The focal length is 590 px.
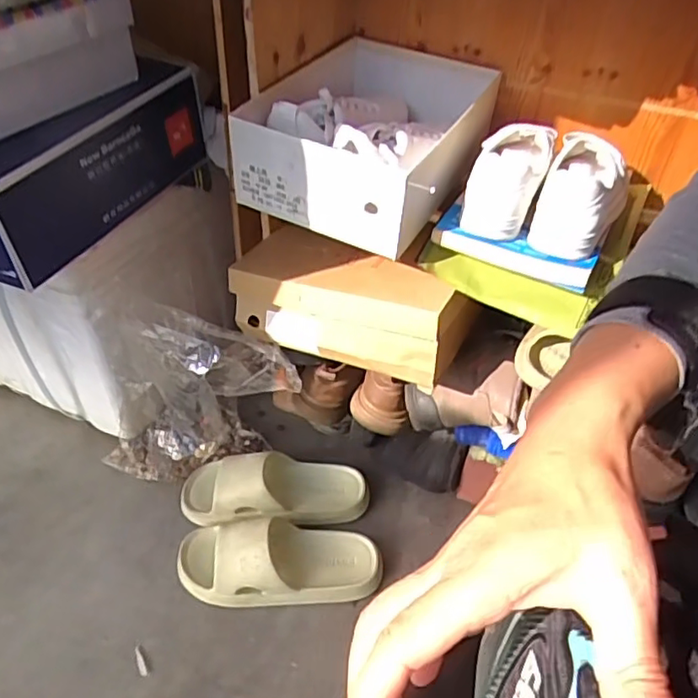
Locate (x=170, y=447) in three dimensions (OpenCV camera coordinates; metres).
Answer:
(-0.247, 0.136, 0.820)

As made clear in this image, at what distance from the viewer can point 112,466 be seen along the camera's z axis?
0.853m

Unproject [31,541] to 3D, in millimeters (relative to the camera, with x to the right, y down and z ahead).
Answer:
(-413, 251, 769)

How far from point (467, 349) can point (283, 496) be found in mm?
313

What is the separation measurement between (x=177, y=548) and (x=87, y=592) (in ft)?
0.379

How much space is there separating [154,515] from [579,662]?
676 mm

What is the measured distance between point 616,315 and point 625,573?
5.00 inches

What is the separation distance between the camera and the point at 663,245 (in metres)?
0.305

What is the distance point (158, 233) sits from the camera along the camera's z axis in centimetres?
75.7

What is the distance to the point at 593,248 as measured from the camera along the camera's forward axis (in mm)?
587

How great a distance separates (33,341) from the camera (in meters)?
0.761

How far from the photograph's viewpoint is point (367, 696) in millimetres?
207

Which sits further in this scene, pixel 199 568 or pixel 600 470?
pixel 199 568

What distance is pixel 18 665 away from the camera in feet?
2.168

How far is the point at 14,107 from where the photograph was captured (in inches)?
23.18

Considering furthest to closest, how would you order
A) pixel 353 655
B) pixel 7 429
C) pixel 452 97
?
pixel 7 429, pixel 452 97, pixel 353 655

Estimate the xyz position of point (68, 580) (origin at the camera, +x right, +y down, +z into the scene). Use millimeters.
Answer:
(-351, 290, 740)

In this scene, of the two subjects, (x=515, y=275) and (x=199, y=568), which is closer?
(x=515, y=275)

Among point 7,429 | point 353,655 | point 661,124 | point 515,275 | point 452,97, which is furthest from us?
point 7,429

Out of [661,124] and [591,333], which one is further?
[661,124]

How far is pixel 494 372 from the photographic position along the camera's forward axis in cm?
71.3

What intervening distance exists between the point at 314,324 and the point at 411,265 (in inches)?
5.08

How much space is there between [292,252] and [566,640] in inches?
22.67
